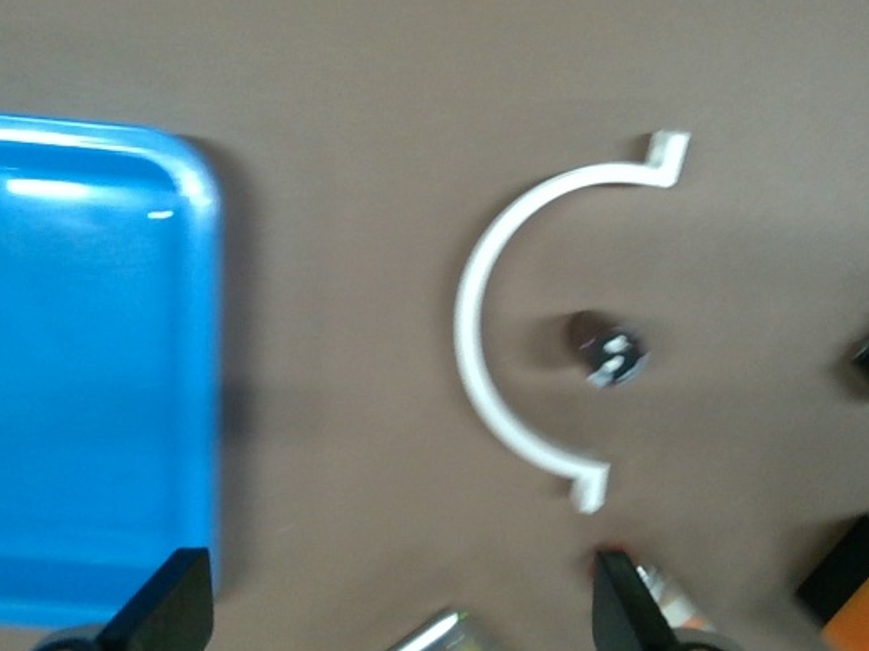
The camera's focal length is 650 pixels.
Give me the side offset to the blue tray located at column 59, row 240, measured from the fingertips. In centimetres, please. left by 18.8 cm
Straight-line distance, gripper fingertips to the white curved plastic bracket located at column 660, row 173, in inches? 9.1 in
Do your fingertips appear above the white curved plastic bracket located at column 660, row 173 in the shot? no
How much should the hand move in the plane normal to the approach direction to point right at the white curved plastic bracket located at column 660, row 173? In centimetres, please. right by 11.3 cm, up by 12.9 cm
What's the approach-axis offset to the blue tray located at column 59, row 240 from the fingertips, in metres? 0.179 m
